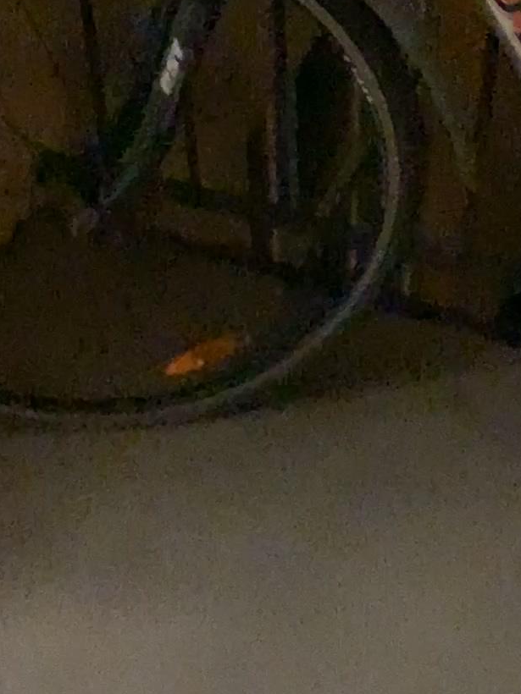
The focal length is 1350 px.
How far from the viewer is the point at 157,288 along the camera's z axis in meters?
1.79

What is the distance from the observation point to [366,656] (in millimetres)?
1379

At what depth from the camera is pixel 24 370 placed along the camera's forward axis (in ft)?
5.50

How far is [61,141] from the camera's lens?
1900 mm

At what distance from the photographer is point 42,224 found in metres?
1.88

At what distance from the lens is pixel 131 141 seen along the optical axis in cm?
134

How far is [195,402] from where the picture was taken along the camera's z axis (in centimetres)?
163

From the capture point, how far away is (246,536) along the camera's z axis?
58.9 inches

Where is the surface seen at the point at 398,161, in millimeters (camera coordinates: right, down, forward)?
(140, -187, 1377)

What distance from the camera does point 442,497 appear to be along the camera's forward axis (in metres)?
1.52

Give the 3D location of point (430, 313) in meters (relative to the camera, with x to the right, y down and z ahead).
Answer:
(0.22, -0.04, 1.74)
